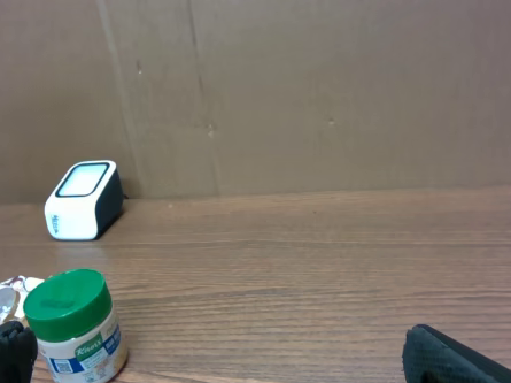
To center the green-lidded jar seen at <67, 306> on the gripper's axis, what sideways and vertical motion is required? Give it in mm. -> left: 125 millimetres, then down: 121 millimetres
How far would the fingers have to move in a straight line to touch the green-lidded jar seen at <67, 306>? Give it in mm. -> 235 millimetres
